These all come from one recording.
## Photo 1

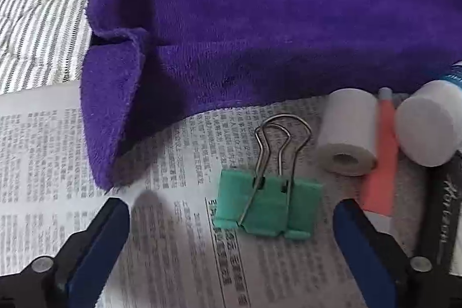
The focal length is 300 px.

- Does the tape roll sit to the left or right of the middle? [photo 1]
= right
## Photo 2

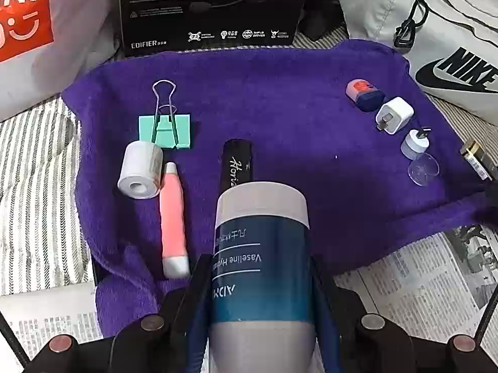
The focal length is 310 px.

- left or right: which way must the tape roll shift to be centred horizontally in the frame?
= right
